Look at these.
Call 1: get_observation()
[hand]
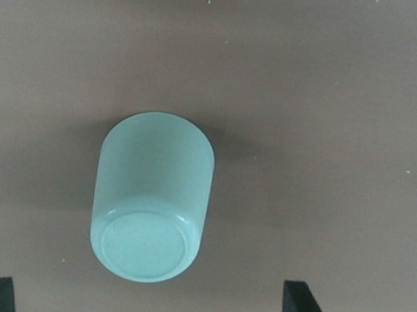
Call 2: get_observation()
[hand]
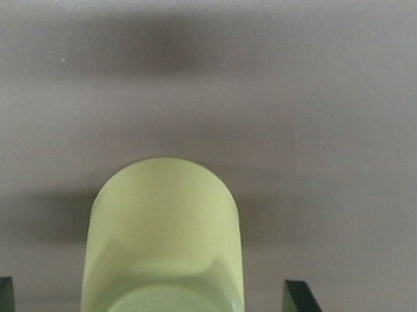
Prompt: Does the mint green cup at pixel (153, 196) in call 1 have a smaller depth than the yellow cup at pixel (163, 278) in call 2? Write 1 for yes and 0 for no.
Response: 0

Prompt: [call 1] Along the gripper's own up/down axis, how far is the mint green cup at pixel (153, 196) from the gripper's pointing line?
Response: up 1.8 cm

